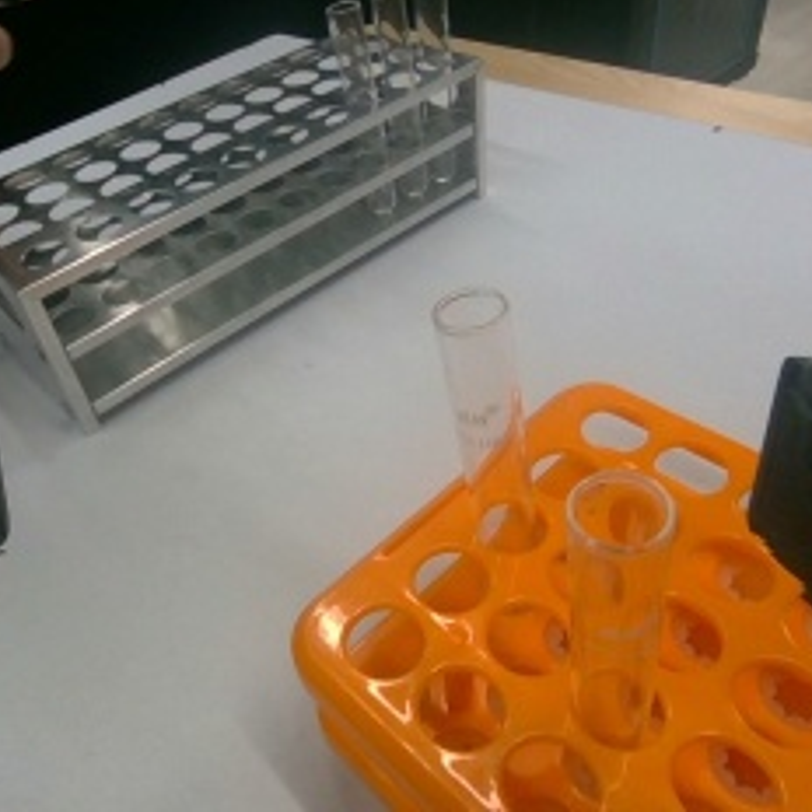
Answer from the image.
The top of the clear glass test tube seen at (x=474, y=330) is 11.5 cm above the tabletop.
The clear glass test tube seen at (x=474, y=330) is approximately 1.4 cm in width.
